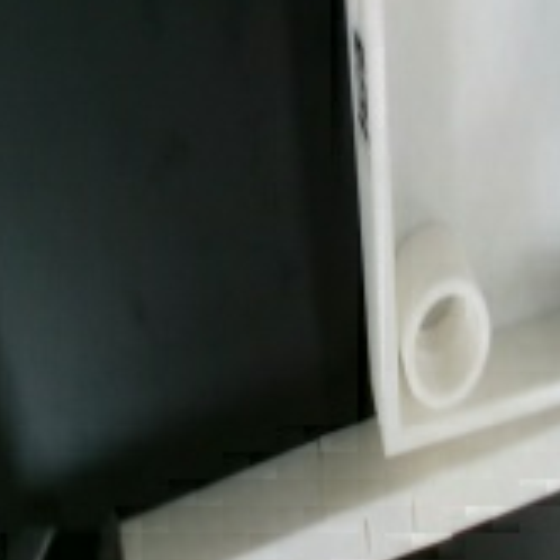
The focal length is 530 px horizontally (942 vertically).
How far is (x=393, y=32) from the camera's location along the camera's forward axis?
193 millimetres

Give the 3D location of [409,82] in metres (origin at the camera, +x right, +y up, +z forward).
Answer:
(0.049, 0.042, 0.198)

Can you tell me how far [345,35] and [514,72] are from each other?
0.07 meters

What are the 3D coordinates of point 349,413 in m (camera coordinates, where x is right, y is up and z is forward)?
(0.032, -0.034, 0.242)

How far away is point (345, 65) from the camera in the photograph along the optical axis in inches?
7.77

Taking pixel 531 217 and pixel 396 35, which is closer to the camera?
pixel 396 35

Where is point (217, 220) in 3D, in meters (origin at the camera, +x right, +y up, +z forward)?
(-0.025, 0.013, 0.213)

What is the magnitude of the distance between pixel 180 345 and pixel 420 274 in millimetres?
101

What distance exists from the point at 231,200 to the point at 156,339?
0.156ft

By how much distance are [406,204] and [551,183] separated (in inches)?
2.38

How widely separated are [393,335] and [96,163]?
11.7 centimetres

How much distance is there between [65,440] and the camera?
237 mm

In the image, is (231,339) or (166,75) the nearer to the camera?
(166,75)

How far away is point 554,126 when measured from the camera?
0.21 metres

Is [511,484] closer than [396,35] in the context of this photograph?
No

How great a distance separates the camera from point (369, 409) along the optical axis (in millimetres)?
241

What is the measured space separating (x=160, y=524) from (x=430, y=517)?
118mm

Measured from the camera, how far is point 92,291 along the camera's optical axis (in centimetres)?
21.8

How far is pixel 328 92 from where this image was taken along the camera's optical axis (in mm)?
200

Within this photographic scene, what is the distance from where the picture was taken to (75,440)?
0.24 meters

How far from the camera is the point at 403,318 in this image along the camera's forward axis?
0.20m
